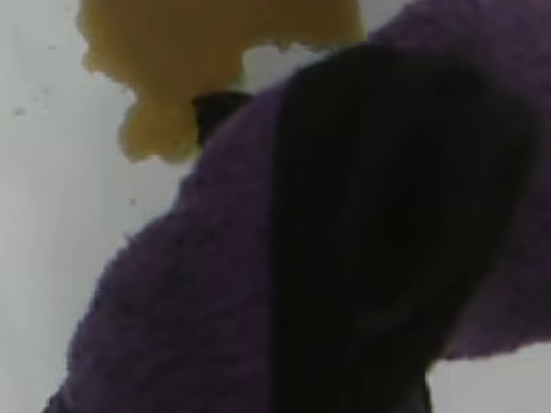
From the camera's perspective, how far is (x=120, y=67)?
221 mm

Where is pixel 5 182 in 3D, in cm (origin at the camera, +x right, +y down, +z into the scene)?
(-6.2, -0.5, 24.1)

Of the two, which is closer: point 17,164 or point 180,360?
point 180,360

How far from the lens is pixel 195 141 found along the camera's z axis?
0.22 m

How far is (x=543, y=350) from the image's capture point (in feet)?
0.64

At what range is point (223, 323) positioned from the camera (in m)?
0.10

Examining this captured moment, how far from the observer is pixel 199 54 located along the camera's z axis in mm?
212

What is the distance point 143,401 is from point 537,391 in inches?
4.50

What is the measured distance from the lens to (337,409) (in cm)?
10.2

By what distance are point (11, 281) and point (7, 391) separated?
28 millimetres

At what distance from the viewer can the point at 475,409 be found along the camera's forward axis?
20.3 centimetres

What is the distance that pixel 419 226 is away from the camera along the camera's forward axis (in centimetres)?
10.8

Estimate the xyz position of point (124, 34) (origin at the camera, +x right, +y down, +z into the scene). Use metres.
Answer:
(-0.031, -0.036, 0.218)

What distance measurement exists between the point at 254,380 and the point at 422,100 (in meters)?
0.03

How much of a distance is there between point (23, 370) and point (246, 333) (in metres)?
0.16

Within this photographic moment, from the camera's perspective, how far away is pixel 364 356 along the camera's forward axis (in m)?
0.10

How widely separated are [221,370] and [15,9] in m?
0.15

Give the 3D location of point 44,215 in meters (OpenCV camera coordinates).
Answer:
(-0.052, 0.002, 0.238)
